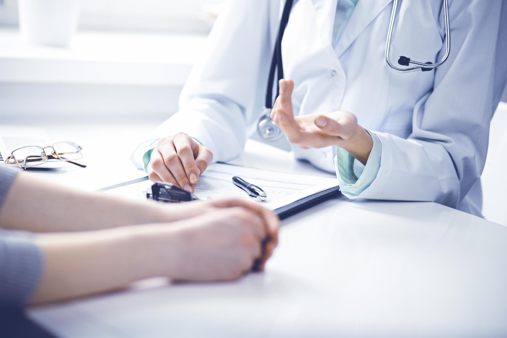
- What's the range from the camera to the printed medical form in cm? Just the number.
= 92
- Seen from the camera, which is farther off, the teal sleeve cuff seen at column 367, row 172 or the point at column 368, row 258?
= teal sleeve cuff seen at column 367, row 172
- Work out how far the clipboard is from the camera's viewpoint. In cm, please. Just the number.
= 77
